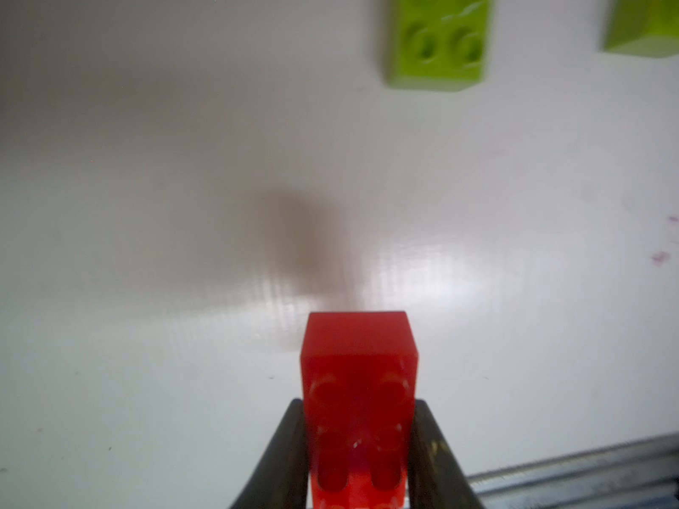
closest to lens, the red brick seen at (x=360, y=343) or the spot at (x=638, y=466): The red brick seen at (x=360, y=343)
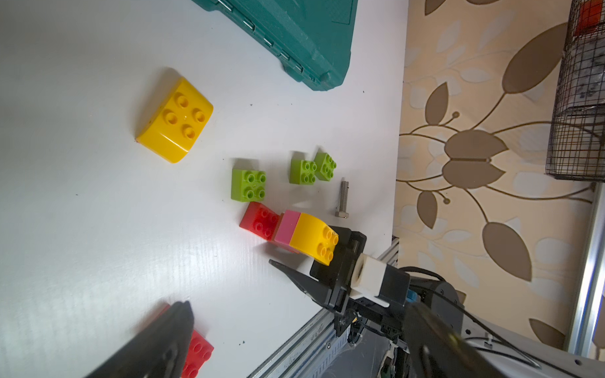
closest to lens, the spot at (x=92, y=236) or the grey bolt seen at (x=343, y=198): The spot at (x=92, y=236)
